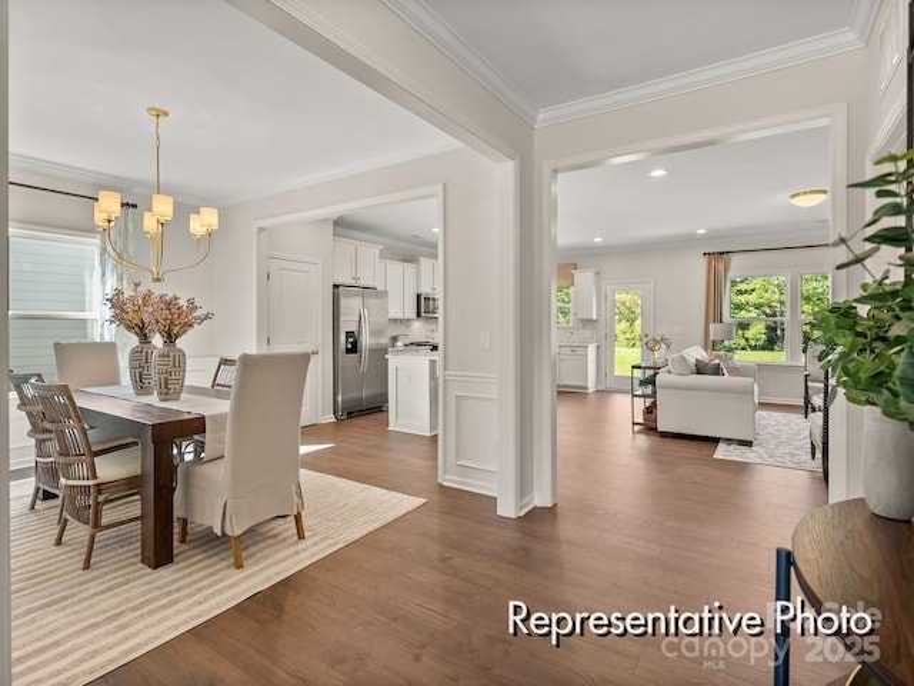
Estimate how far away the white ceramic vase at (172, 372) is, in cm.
308.6
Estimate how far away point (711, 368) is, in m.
5.516
